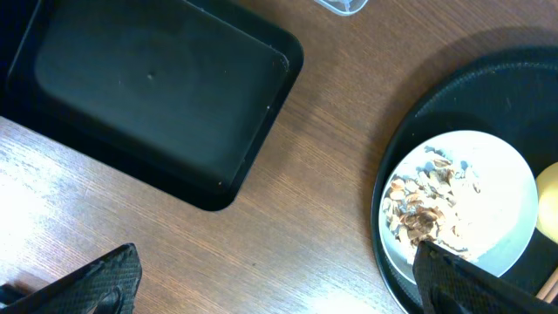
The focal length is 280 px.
[request] After exchanging the two side halves of this picture, would the left half contain the part of the bowl @ column 473, row 148?
[reply] yes
[request] For a grab at the centre of this view, which way would the grab be too far relative to the black tray @ column 494, row 98, right or left?
[reply] left
